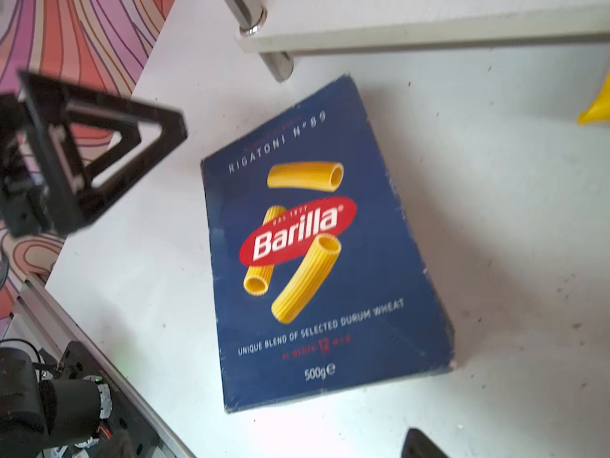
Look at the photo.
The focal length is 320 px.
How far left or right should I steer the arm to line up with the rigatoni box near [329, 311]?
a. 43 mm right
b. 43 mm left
a
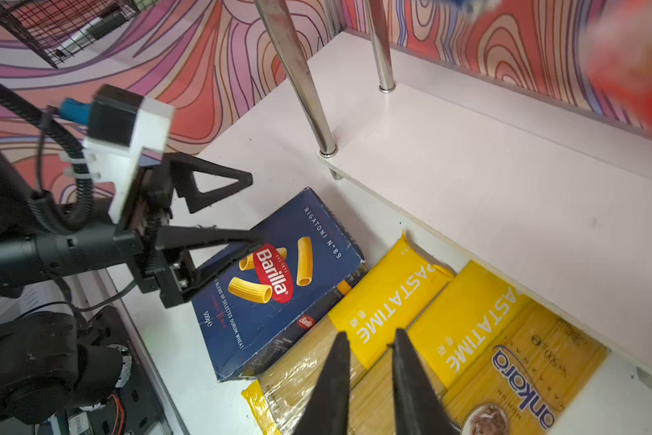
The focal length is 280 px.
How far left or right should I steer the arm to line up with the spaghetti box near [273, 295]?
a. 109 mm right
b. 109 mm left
b
